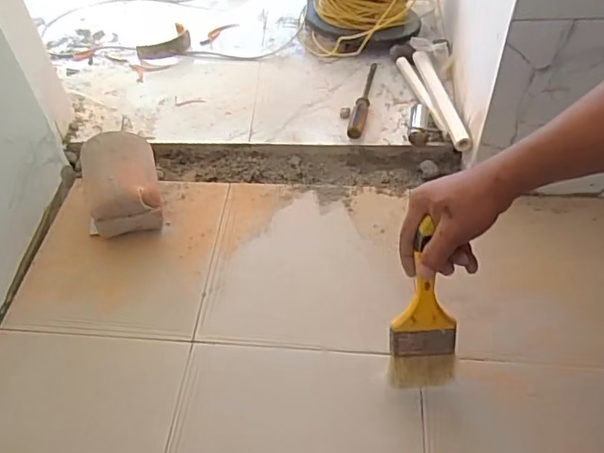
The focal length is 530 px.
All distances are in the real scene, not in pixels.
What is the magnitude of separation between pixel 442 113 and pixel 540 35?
24.0cm

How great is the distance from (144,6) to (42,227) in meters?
0.656

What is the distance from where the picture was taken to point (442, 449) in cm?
62.8

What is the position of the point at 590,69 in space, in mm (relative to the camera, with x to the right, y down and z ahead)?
(364, -198, 684)

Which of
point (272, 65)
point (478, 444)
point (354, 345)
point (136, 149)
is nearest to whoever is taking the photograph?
point (478, 444)

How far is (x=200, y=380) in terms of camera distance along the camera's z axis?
26.66 inches

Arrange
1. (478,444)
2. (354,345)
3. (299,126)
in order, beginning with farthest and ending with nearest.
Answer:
(299,126), (354,345), (478,444)

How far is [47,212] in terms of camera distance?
0.835 metres

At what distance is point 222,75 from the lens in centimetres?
105.2

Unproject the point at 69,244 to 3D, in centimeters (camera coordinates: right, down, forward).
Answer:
(-35.7, 2.7, 81.4)

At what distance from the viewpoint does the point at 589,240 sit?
2.599ft

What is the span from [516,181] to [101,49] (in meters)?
0.923

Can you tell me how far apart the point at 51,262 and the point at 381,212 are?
0.509m

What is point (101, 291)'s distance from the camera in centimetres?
76.1

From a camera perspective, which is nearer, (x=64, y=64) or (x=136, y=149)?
(x=136, y=149)

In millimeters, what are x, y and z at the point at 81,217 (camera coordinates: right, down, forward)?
(-350, -14, 840)

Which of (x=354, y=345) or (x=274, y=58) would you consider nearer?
(x=354, y=345)

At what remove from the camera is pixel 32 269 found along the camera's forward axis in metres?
0.791

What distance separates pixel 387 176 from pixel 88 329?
511 mm

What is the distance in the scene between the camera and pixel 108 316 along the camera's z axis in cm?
73.7

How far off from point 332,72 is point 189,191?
1.214ft

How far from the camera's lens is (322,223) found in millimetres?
834
